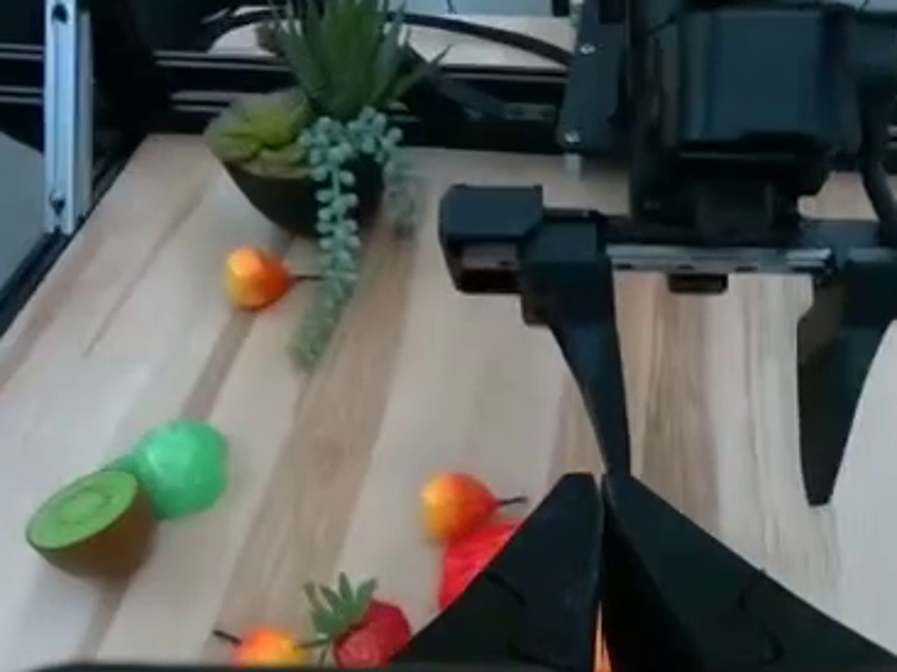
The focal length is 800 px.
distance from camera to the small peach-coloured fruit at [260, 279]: 17.5 inches
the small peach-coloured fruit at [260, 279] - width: 1.4 inches
